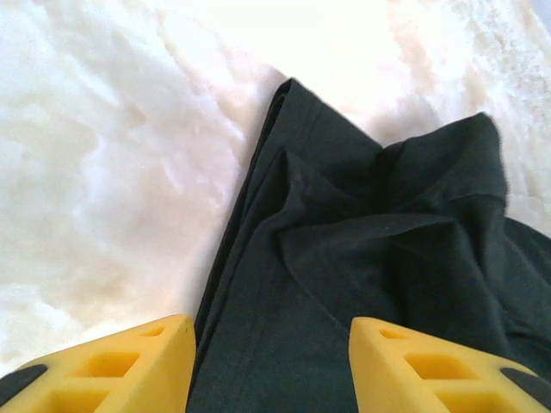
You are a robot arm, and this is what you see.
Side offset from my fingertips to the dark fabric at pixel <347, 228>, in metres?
0.038 metres to the right
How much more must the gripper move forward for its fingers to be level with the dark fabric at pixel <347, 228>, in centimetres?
8.2 centimetres
